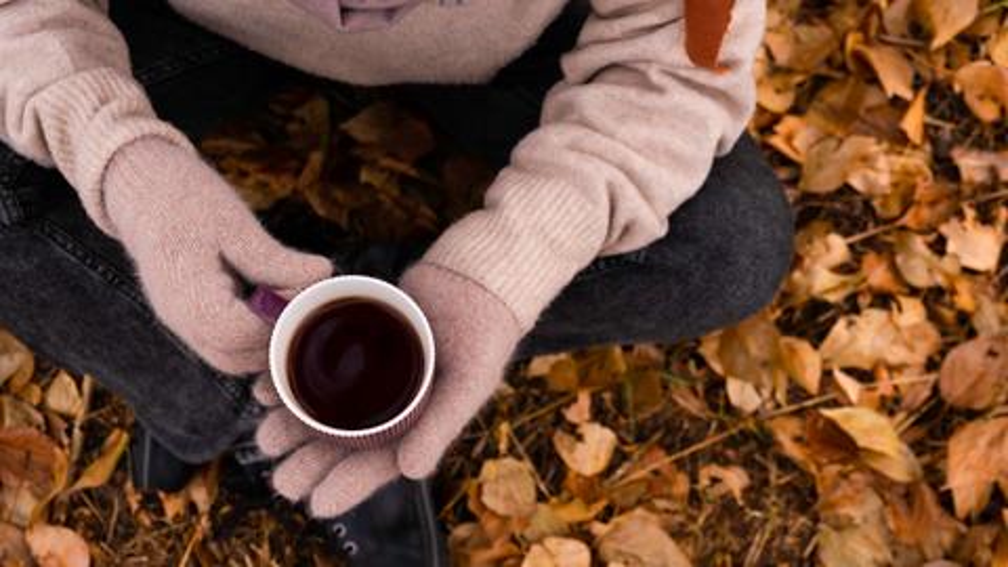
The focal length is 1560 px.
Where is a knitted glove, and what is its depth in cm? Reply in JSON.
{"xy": [439, 423], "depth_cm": 82.0}
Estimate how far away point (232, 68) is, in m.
0.973
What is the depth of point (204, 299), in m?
0.803
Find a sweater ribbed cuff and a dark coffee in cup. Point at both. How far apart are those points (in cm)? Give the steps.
Sweater ribbed cuff: pixel (523, 242), depth: about 84.2 cm
Dark coffee in cup: pixel (355, 364), depth: about 81.6 cm
Gap across the image: about 10.9 cm
Depth gap = 84.2 - 81.6 = 2.6 cm
Distance = sqrt(gap across the image^2 + depth gap^2) = sqrt(10.9^2 + 2.6^2) = 11.2 cm
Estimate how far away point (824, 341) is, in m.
1.089
